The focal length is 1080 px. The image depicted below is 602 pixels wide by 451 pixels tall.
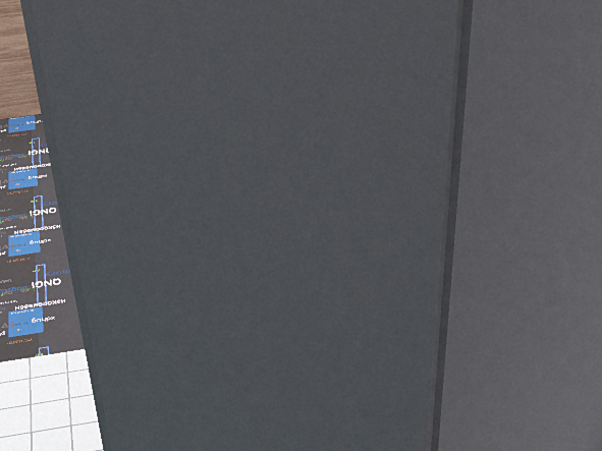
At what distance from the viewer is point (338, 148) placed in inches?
16.65

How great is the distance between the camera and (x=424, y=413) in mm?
474

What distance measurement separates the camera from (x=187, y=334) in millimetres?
547

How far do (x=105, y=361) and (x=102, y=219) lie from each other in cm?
10.6

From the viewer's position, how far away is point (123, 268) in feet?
1.803

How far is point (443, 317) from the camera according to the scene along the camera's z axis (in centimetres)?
44.5

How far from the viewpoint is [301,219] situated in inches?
17.95

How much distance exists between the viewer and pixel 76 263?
1.915 ft

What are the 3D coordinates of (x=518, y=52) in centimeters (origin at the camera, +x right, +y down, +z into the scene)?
(8.3, -6.6, 41.4)

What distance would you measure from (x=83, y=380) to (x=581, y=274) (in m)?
0.515

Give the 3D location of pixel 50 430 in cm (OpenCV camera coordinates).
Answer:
(-21.5, 17.6, 91.8)

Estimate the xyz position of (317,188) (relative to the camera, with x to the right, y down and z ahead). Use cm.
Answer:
(0.7, -1.5, 44.1)

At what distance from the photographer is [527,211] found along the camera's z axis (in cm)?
48.7

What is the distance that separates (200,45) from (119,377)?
0.240 metres

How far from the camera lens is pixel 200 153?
0.471 m

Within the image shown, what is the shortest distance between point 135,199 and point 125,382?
0.452 ft
